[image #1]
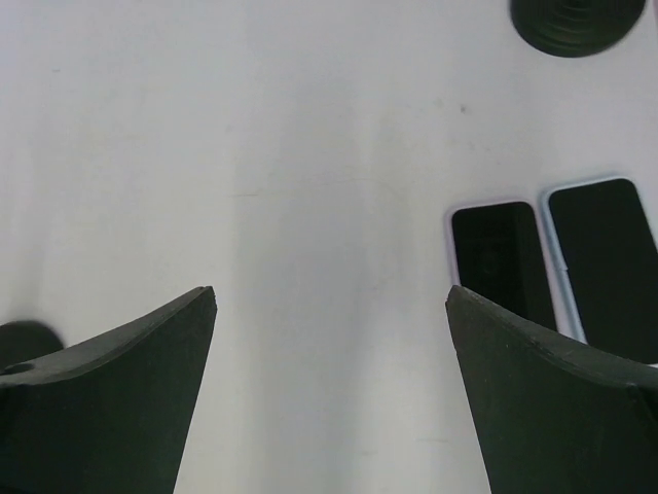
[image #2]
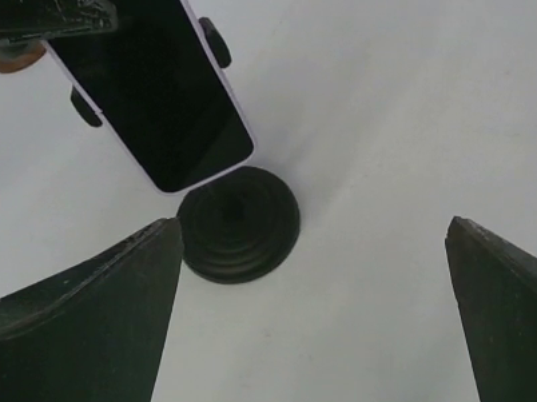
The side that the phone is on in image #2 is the left.
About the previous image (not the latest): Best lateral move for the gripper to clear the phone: left.
